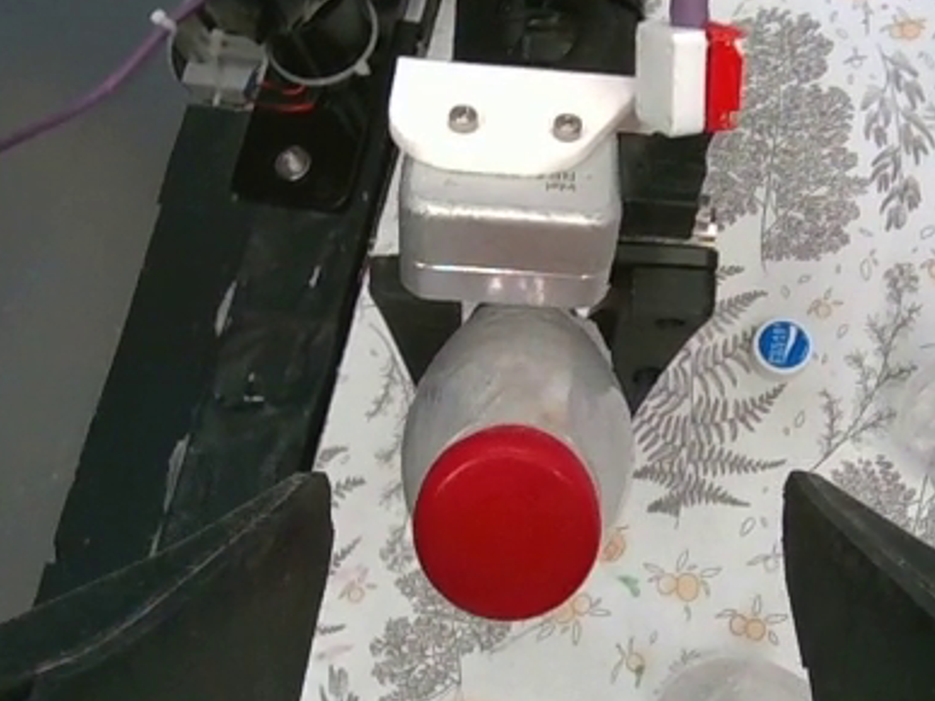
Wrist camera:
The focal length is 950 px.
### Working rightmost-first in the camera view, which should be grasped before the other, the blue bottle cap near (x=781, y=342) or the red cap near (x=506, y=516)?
the blue bottle cap

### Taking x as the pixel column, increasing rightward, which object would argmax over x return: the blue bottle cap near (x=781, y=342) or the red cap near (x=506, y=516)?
the blue bottle cap

